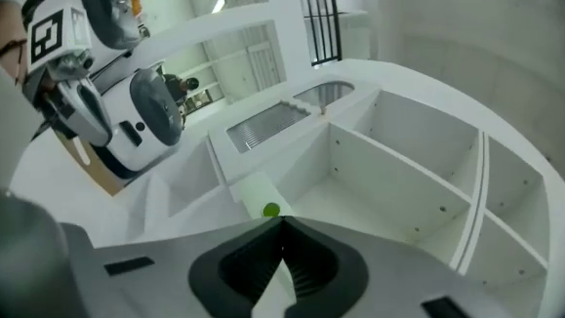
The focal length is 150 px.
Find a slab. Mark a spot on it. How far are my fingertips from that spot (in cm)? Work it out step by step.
Where the fingertips would meet: at (273, 209), depth ≈ 10.7 cm
Slab: at (253, 193), depth ≈ 23.6 cm
Forward = object depth − fingertip depth = 23.6 − 10.7 = 12.9 cm
Right of the fingertips ≈ -4.2 cm
Down from the fingertips ≈ 3.6 cm
Distance = √(forward² + right² + down²) = √(12.9² + (-4.2)² + 3.6²) = 14.0 cm
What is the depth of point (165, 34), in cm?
97.9
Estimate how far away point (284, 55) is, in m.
1.731
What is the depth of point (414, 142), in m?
0.468
